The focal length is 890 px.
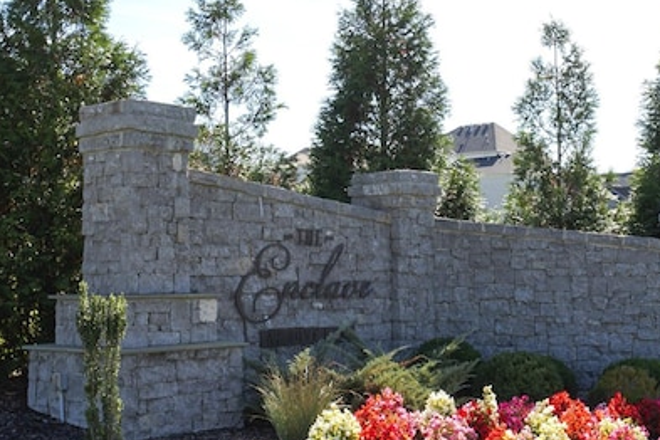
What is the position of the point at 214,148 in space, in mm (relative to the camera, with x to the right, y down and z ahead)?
(-1938, -1201, 15114)

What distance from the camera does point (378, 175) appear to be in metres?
11.0

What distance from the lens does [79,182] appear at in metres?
10.4

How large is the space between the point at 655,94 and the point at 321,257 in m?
7.31

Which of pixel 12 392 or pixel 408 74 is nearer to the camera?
pixel 12 392

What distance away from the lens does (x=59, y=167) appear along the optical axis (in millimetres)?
10361

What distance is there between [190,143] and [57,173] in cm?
237

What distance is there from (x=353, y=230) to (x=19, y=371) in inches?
164

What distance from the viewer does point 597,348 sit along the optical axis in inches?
462

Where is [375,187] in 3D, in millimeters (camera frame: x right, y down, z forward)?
(563, -405, 10997)

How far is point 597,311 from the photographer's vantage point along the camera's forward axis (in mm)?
11748

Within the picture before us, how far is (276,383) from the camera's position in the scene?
7.92 m

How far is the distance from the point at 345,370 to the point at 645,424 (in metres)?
3.19

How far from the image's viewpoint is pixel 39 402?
8.71 meters

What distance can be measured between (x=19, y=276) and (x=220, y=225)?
233cm

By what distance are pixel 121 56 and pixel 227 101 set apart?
4232 millimetres

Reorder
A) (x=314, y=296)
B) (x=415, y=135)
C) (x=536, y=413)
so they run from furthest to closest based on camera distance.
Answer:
(x=415, y=135), (x=314, y=296), (x=536, y=413)

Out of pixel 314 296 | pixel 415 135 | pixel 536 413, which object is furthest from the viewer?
pixel 415 135

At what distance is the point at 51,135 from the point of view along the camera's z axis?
1030 centimetres

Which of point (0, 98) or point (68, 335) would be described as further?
point (0, 98)

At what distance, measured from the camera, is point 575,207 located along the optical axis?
1512 cm

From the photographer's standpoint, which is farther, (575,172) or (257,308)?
(575,172)

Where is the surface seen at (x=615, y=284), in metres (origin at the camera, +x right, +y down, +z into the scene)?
(3.85, 0.87, 11.82)
